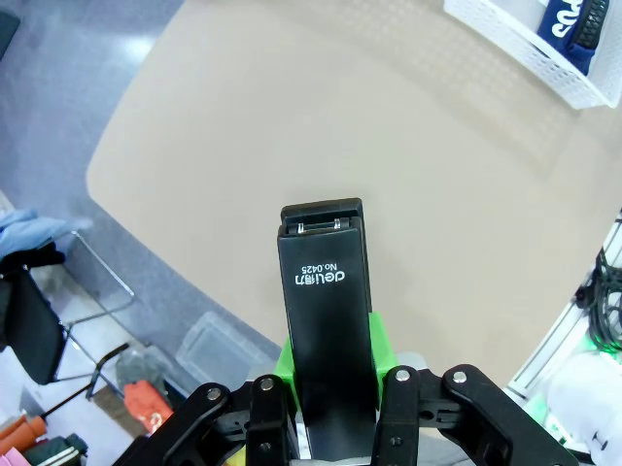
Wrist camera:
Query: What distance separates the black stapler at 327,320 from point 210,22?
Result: about 15.6 in
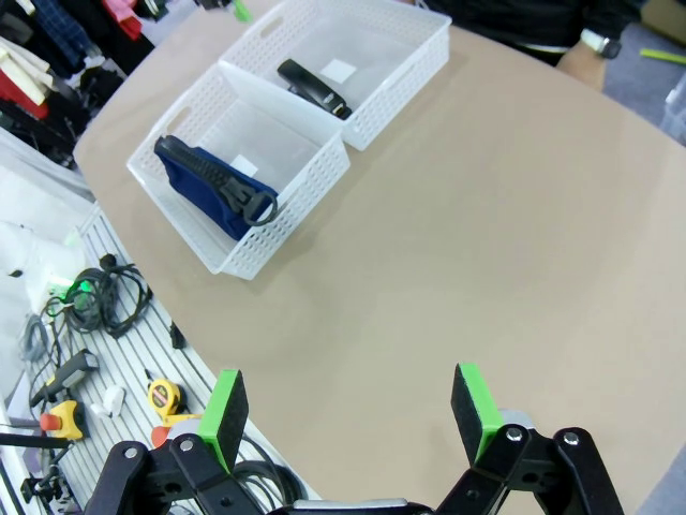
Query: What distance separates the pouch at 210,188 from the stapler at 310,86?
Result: about 7.5 in
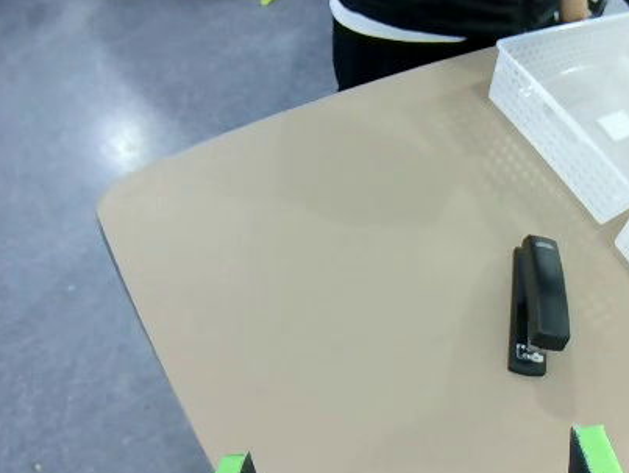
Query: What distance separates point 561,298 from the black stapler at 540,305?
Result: about 0.9 in
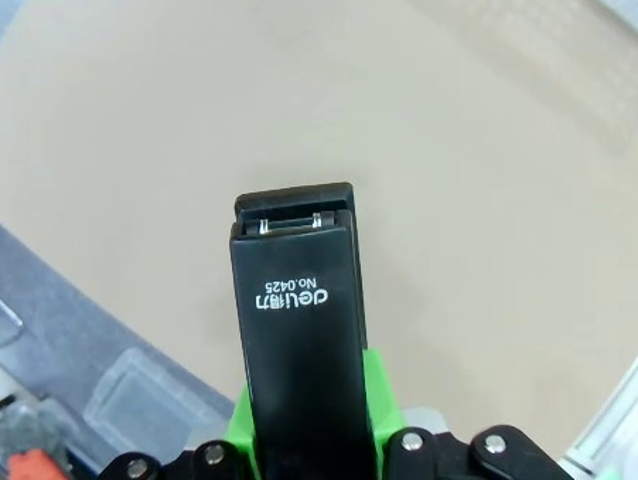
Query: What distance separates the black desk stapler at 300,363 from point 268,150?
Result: about 10.5 in
